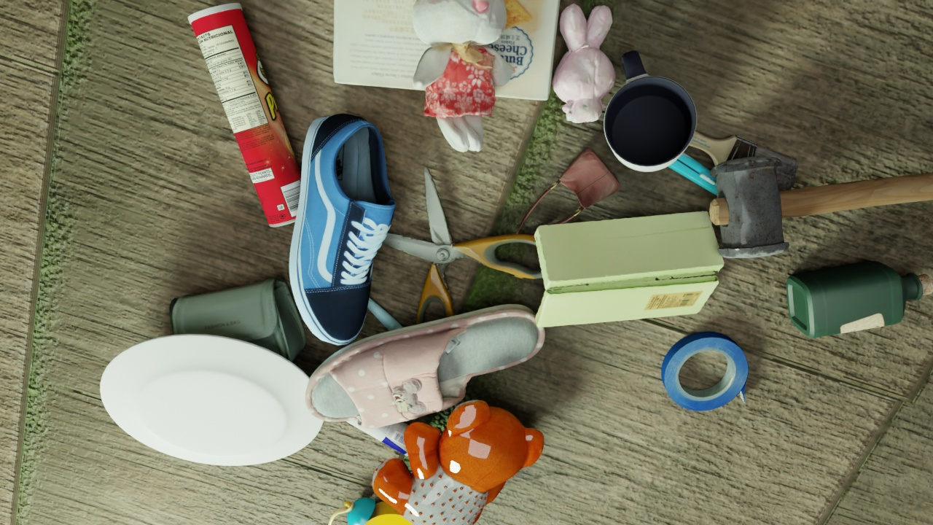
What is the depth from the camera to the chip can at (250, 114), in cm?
67.7
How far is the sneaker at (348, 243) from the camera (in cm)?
66.8
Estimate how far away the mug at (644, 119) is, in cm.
62.8
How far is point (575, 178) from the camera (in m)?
0.689
